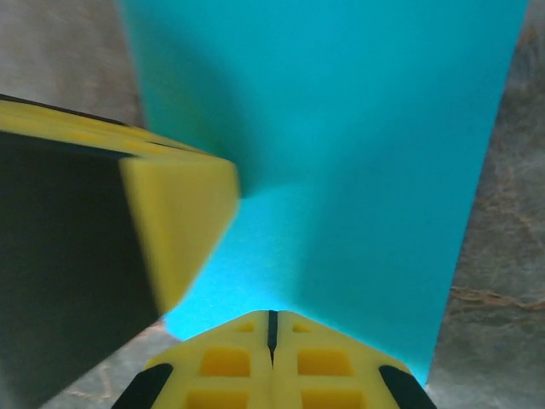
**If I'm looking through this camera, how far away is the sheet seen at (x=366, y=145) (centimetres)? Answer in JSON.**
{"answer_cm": 7.8}

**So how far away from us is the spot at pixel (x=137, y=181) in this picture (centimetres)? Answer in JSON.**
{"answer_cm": 6.1}

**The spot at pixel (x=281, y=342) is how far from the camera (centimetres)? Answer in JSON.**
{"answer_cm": 7.2}

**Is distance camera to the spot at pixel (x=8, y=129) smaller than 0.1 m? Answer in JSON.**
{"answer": true}

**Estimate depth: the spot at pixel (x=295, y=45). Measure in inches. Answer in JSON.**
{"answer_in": 3.1}

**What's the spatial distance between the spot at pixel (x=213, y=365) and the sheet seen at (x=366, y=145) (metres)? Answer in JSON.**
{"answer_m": 0.060}

